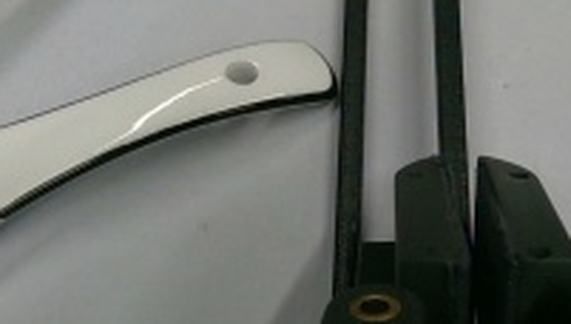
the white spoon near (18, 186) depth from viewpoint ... 124 mm.
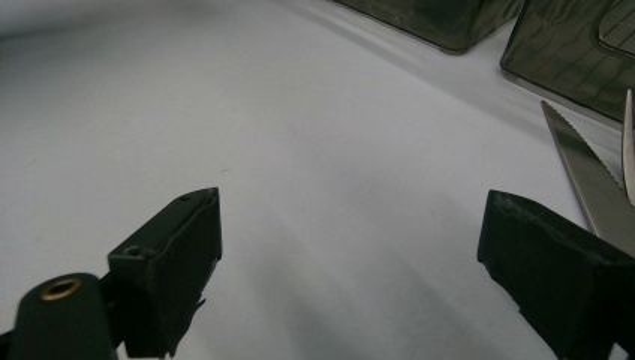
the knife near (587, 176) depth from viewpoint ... 139 mm.
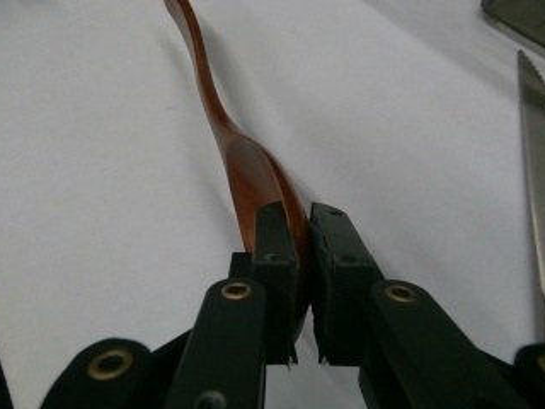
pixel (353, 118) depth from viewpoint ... 168 mm.
